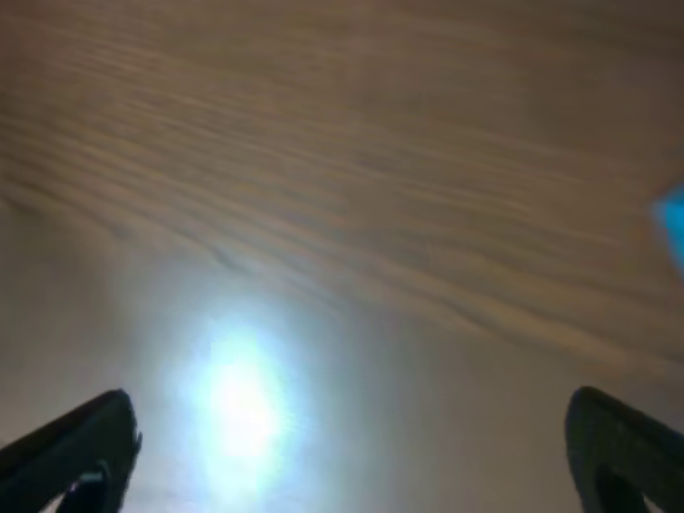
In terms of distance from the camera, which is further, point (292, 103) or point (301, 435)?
point (301, 435)

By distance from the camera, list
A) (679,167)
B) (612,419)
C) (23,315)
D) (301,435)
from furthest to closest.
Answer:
(23,315) → (301,435) → (679,167) → (612,419)

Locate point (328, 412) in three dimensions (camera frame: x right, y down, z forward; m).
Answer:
(-0.010, 0.112, 0.332)

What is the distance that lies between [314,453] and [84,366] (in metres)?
0.192

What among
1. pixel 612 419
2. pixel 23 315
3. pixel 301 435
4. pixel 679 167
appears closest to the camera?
pixel 612 419

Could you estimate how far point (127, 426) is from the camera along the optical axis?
0.305 ft

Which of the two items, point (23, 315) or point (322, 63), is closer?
point (322, 63)

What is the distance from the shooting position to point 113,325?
1.158 feet

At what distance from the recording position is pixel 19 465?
6.4 cm

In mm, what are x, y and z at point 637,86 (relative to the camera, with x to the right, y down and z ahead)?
(178, -102, 274)

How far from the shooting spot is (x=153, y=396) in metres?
0.355

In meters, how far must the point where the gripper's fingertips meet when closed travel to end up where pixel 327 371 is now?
0.239

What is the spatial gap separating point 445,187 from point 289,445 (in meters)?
0.216

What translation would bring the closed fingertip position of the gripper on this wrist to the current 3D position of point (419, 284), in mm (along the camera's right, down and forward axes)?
(52, -16, 216)

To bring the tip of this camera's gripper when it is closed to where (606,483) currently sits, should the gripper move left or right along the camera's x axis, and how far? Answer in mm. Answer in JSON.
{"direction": "right", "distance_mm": 47}

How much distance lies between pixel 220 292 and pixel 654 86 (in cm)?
31.0

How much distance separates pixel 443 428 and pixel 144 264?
9.67 inches

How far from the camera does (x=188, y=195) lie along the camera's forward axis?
0.330 meters

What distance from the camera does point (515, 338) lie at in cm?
30.4

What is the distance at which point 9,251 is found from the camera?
36.1 centimetres

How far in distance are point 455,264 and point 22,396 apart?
1.182 ft

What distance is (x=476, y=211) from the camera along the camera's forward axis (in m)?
0.299

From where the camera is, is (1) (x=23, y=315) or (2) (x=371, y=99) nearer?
(2) (x=371, y=99)

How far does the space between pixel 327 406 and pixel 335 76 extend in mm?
228

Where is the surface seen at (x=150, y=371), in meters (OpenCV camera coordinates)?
(-0.146, 0.087, 0.353)

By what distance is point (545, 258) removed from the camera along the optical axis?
29.5 centimetres

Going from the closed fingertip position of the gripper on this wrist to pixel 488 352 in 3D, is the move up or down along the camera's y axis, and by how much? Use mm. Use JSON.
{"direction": "down", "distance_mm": 30}
